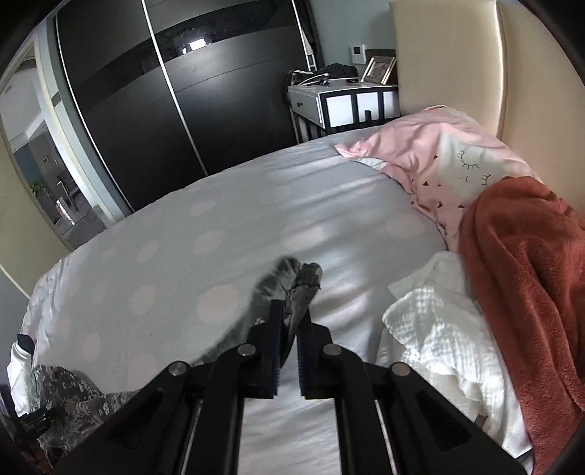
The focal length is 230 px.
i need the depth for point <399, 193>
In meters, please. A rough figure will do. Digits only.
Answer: 0.42
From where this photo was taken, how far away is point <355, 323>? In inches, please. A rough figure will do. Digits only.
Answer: 11
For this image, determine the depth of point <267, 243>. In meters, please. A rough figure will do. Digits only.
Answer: 0.40
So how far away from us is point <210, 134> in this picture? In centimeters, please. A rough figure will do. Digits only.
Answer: 127
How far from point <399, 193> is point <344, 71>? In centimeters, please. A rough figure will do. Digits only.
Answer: 98
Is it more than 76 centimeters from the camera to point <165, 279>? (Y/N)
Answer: N
